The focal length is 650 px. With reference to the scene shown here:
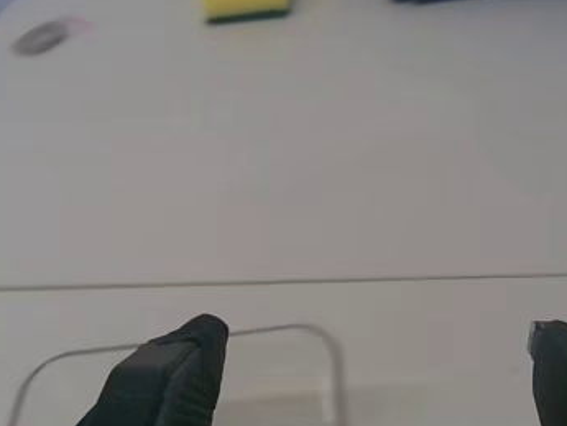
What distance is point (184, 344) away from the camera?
88 mm

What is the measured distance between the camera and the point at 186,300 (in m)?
0.302

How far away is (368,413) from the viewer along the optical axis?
23.2 centimetres

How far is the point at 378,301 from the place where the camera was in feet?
0.924

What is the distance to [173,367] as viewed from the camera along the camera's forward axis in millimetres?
79

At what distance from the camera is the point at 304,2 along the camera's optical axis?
57.3cm

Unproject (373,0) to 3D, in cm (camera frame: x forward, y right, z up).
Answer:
(55.4, 7.5, 17.4)

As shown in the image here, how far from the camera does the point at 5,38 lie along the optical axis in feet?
2.040

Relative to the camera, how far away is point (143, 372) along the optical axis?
77 millimetres

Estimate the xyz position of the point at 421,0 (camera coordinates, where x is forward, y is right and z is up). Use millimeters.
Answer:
(533, 110, 169)

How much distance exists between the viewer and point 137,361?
3.16 inches
